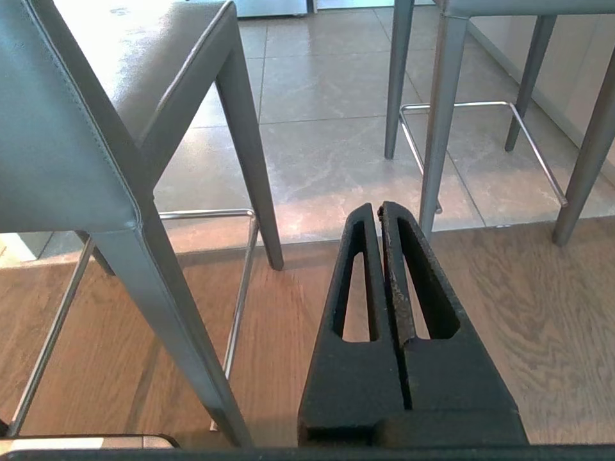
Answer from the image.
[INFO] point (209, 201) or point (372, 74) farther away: point (372, 74)
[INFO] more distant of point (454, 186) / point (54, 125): point (454, 186)
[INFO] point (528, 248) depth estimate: 989mm
